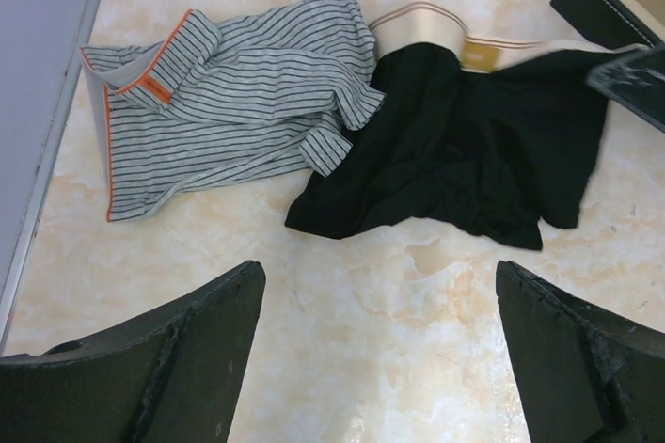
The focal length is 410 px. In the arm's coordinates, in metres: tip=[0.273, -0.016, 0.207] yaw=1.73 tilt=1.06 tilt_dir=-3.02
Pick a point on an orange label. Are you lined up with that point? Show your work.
Orange label: at (148, 83)
Spot straight below the gripper: (365, 283)
Gap right in the image ≈ -0.175 m
Gap up in the image ≈ 0.156 m
Image right, in the arm's axes = (cos(yaw), sin(yaw)) = (cos(1.73), sin(1.73)) = (-0.159, 0.987)
Image up, in the arm's axes = (-sin(yaw), cos(yaw)) = (-0.987, -0.159)
Move = gap right * image right + gap up * image up = -0.175 * (-0.159, 0.987) + 0.156 * (-0.987, -0.159) = (-0.126, -0.198) m
Target = tip + move = (0.273, -0.016) + (-0.126, -0.198) = (0.147, -0.214) m
Length of the move = sqrt((-0.126)^2 + (-0.198)^2) = 0.235 m
Lined up (within 0.02 m)? 0.235 >= 0.02, so no
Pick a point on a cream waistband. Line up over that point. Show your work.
Cream waistband: at (419, 23)
Spot straight below the gripper: (365, 283)
Gap right in the image ≈ 0.038 m
Gap up in the image ≈ 0.193 m
Image right, in the arm's axes = (cos(yaw), sin(yaw)) = (cos(1.73), sin(1.73)) = (-0.159, 0.987)
Image up, in the arm's axes = (-sin(yaw), cos(yaw)) = (-0.987, -0.159)
Move = gap right * image right + gap up * image up = 0.038 * (-0.159, 0.987) + 0.193 * (-0.987, -0.159) = (-0.197, 0.007) m
Target = tip + move = (0.273, -0.016) + (-0.197, 0.007) = (0.076, -0.009) m
Length of the move = sqrt((-0.197)^2 + 0.007^2) = 0.197 m
Already lined up (within 0.02 m)? 0.197 >= 0.02, so no
